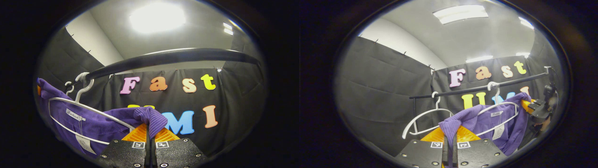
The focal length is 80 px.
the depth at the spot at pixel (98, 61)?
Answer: It's about 109 cm away.
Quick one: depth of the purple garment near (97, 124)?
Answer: Looks like 12 cm.
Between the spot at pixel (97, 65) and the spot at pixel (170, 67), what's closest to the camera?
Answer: The spot at pixel (97, 65), by the look of it.
